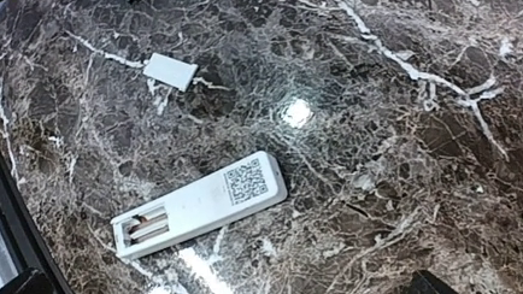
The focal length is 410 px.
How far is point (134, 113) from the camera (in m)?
0.388
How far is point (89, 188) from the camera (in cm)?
38.0
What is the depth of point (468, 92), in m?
0.246
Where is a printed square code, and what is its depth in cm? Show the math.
Position in the image: (245, 180)
Edges: (241, 167), (250, 198)
Span in pixels = √((250 - 241)² + (198 - 167)²) = 32 px
Actual span ≈ 2.3 cm
Depth = focal length · actual span / span in pixels = 410 · 2.3 / 32 = 29.5 cm
